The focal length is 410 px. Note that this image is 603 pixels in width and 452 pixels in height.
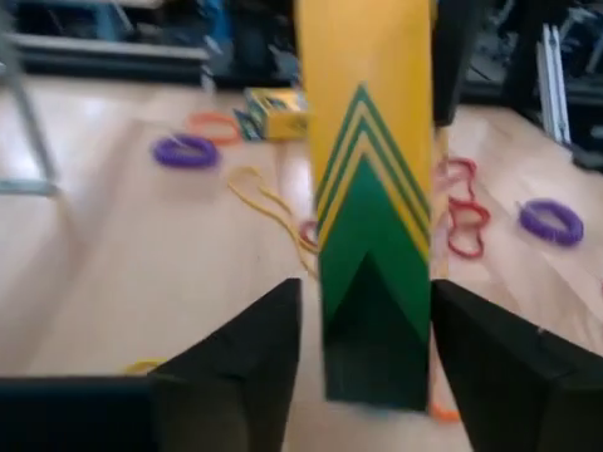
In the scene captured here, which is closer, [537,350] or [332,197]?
[537,350]

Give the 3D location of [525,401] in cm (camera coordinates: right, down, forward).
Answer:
(3.5, 2.7, 6.0)

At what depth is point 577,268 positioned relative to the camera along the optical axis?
26.3cm

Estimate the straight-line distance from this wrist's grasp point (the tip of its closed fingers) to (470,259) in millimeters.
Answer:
182

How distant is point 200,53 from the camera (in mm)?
566

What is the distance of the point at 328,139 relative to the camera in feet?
0.278

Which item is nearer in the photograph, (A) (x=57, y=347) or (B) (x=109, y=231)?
(A) (x=57, y=347)

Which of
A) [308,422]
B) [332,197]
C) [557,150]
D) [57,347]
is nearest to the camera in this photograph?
[332,197]

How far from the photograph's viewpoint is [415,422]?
16.9 cm

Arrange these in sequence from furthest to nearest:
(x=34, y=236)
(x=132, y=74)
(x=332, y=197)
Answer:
(x=132, y=74), (x=34, y=236), (x=332, y=197)

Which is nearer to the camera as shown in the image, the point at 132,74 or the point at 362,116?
the point at 362,116

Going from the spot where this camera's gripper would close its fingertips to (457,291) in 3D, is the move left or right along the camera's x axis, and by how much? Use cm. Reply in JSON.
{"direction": "right", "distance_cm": 1.8}

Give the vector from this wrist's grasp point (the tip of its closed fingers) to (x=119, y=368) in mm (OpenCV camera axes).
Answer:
(-98, 43, 76)

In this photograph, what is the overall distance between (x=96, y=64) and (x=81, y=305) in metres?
0.394

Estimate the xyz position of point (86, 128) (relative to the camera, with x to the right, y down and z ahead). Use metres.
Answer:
(-0.197, -0.089, 0.387)

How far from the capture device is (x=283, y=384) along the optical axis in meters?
0.085

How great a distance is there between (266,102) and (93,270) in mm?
243

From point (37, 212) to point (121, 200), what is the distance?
0.165 ft

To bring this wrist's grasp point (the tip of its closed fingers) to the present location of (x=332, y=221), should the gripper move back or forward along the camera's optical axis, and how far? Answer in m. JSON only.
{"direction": "back", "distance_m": 0.020}

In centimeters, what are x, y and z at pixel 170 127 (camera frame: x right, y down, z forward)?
(-12.6, -9.5, 40.4)

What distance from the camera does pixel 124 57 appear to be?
0.530 metres

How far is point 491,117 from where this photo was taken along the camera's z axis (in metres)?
0.512

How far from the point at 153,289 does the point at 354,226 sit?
170 millimetres

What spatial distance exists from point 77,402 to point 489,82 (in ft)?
2.128

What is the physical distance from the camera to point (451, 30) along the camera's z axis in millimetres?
109

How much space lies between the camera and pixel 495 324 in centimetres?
7.4

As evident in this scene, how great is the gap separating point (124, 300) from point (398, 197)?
181mm
